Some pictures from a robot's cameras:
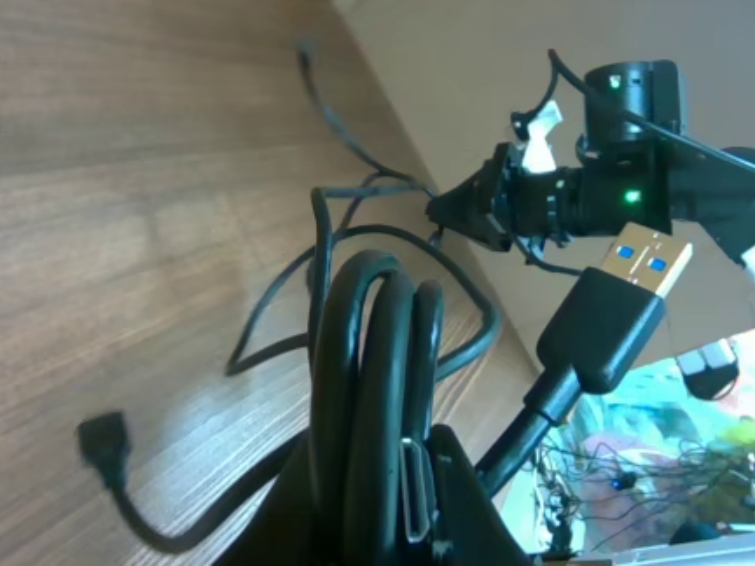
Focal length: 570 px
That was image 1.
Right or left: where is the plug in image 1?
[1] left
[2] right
1
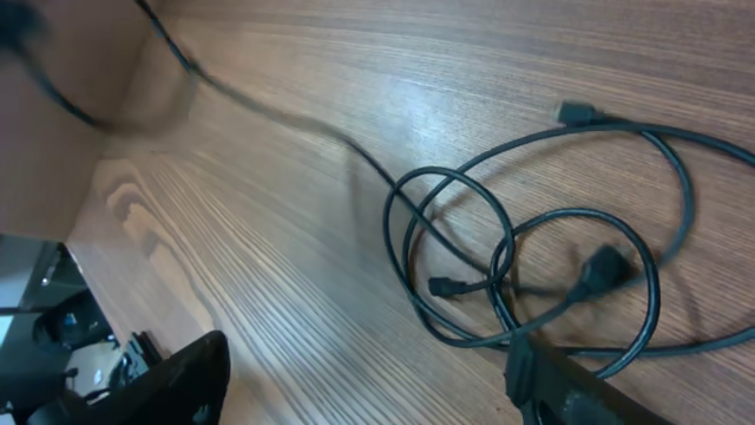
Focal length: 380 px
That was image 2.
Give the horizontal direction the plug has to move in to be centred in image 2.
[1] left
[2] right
1
